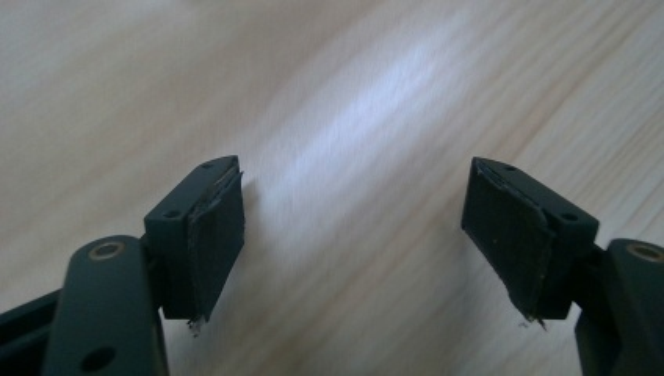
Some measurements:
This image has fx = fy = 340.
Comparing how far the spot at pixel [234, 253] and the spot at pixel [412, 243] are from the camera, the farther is the spot at pixel [412, 243].
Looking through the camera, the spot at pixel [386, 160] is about 11.7 centimeters away.
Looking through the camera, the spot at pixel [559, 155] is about 12.1 centimeters away.
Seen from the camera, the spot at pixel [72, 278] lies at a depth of 5.8 centimeters.
